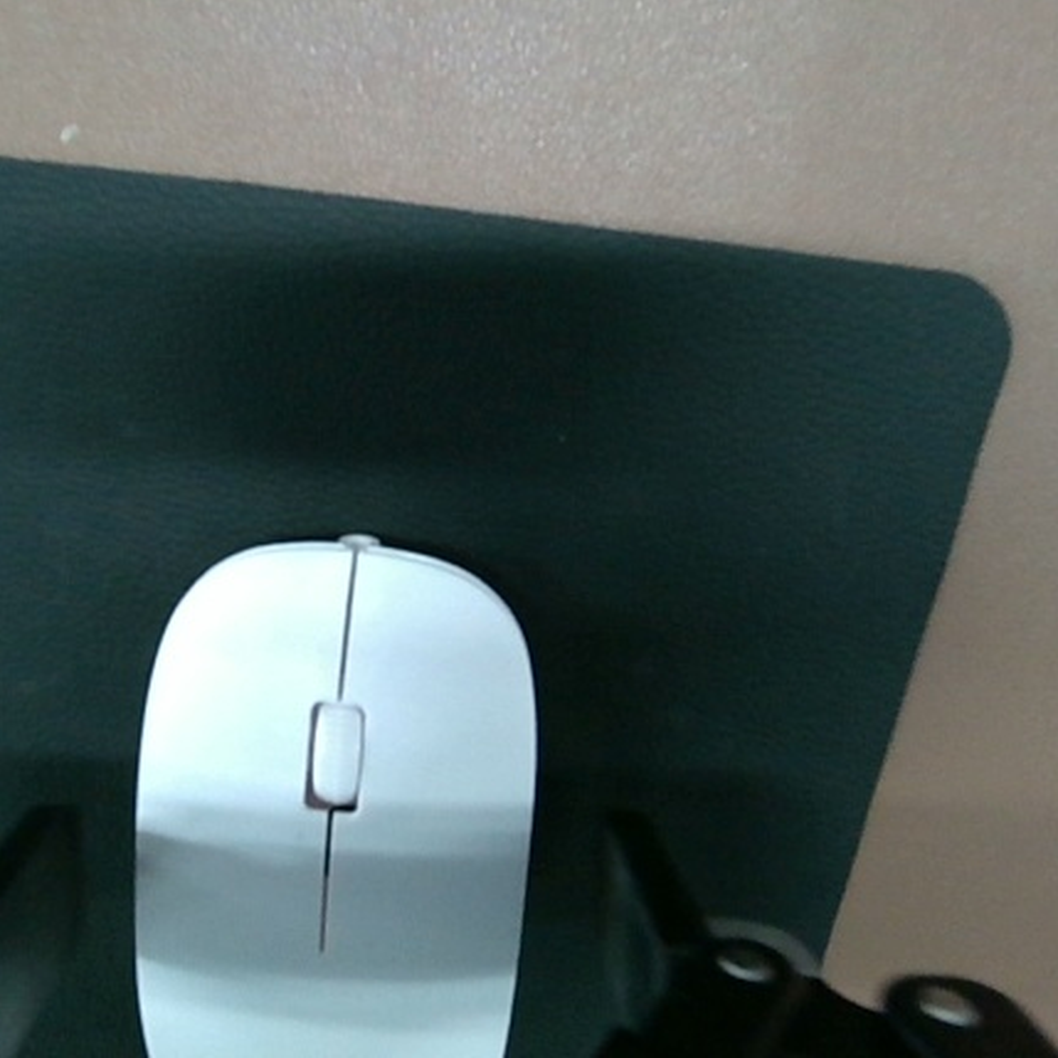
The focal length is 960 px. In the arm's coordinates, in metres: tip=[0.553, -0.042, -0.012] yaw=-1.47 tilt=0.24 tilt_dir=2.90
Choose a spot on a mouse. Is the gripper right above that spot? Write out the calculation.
Mouse: at (334, 800)
Spot straight below the gripper: (339, 838)
Gap right in the image: about 0.002 m
Gap up in the image: about 0.019 m
Image right, in the arm's axes = (cos(yaw), sin(yaw)) = (cos(-1.47), sin(-1.47)) = (0.101, -0.995)
Image up, in the arm's axes = (-sin(yaw), cos(yaw)) = (0.995, 0.101)
Move = gap right * image right + gap up * image up = 0.002 * (0.101, -0.995) + 0.019 * (0.995, 0.101) = (0.019, 0.000) m
New position = tip + move = (0.553, -0.042) + (0.019, 0.000) = (0.572, -0.042) m
Distance to move = sqrt(0.019^2 + 0.000^2) = 0.019 m
Lined up (within 0.02 m)? 0.019 < 0.02, so yes
